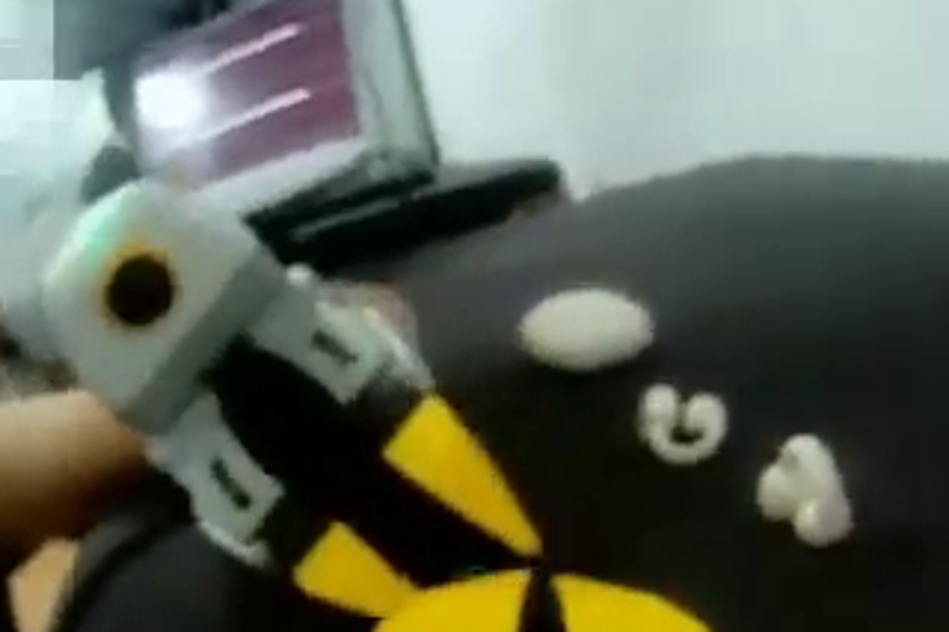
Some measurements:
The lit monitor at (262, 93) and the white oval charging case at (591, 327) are 62.3 centimeters apart.
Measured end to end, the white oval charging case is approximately 6.3 centimeters.
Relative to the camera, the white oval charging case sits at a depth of 26.6 centimeters.
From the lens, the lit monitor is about 69.7 centimeters away.
